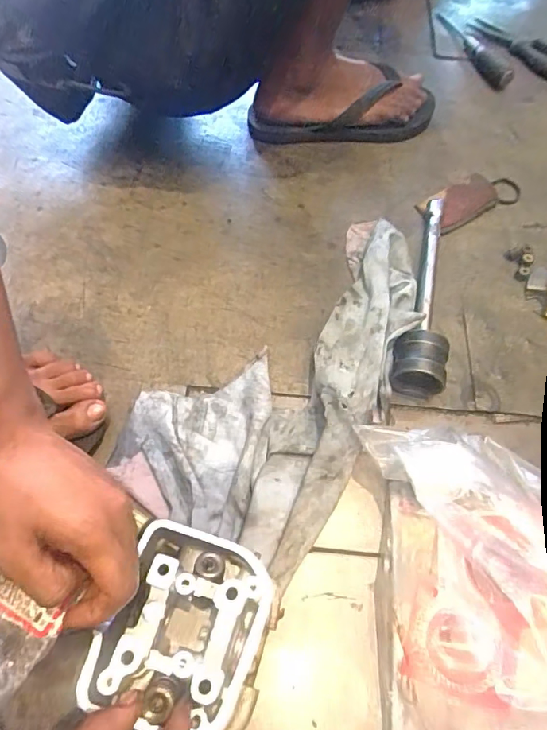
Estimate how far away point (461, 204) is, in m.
0.572
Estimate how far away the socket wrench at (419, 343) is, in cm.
49.8
